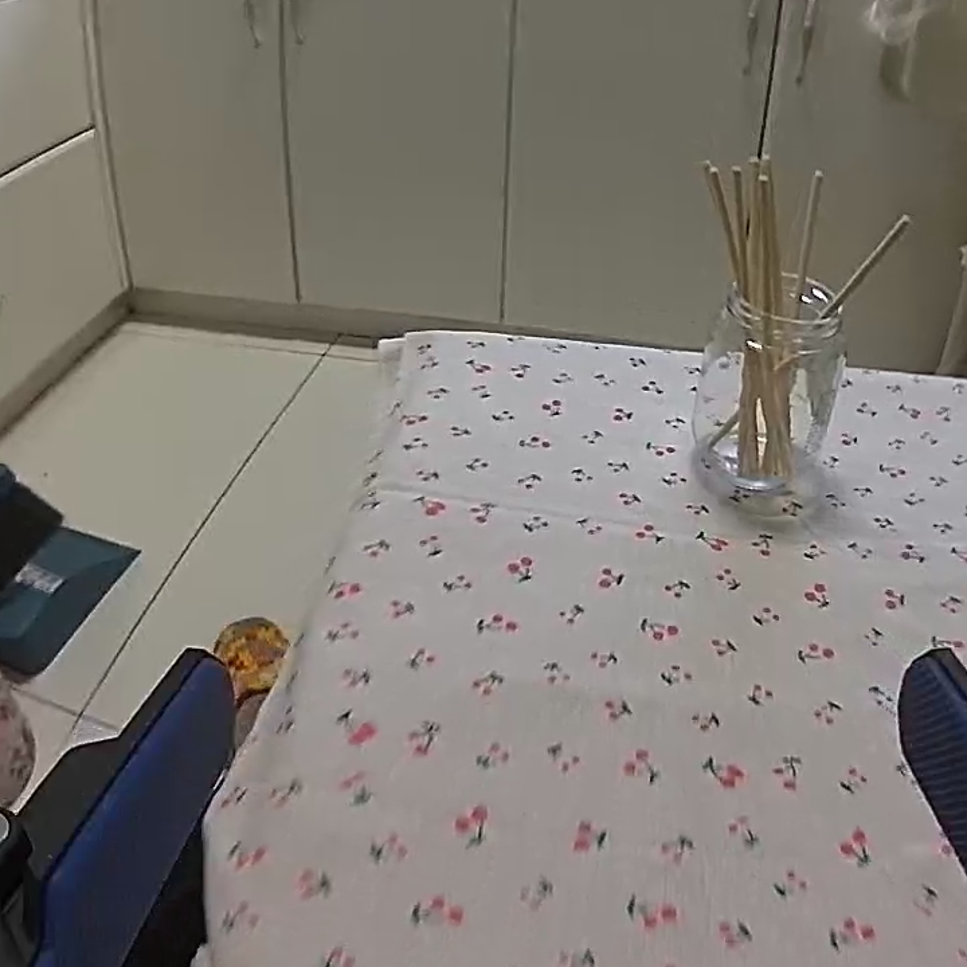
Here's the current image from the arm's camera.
check: width of the jar seen at 766,391 < 20 centimetres? yes
Let me know the length of the jar seen at 766,391. In centimeters, please. Round it. Spell it out. fourteen centimetres
which one is more distant the jar seen at 766,391 or the cherry-print cloth seen at 571,840 the jar
